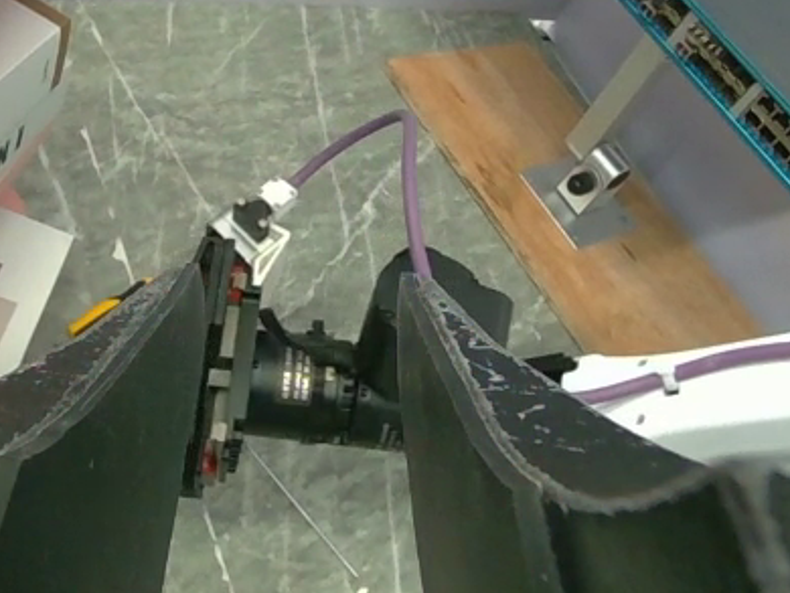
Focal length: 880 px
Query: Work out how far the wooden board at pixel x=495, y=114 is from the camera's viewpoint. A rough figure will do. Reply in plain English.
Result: Looks like 934mm.
